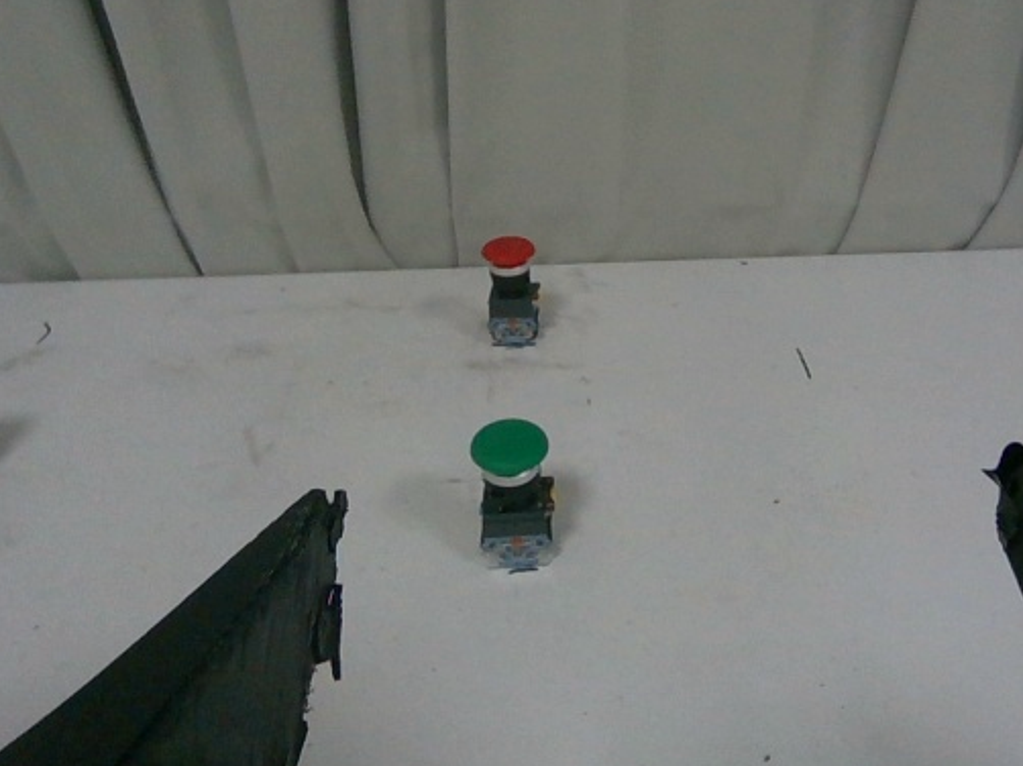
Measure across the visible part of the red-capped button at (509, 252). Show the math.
True size ≈ 3.8 cm
Endpoints: (481, 252), (534, 252)
Size in pixels = 534 − 481 = 53 px
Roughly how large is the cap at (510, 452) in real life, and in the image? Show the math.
True size ≈ 3.7 cm
Endpoints: (471, 452), (547, 452)
Size in pixels = 547 − 471 = 76 px
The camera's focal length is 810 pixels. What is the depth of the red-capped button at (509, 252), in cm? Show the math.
Distance from the camera = focal length × true size ÷ size in pixels = 810 × 3.8 ÷ 53 = 58.1 cm
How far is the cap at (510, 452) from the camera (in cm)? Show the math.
Distance from the camera = focal length × true size ÷ size in pixels = 810 × 3.7 ÷ 76 = 39.4 cm
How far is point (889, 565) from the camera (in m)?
0.427
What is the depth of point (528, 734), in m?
0.352
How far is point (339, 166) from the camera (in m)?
0.643
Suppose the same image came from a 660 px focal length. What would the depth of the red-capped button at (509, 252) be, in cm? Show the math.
Distance from the camera = focal length × true size ÷ size in pixels = 660 × 3.8 ÷ 53 = 47.3 cm
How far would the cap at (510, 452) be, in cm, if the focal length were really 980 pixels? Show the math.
Distance from the camera = focal length × true size ÷ size in pixels = 980 × 3.7 ÷ 76 = 47.7 cm
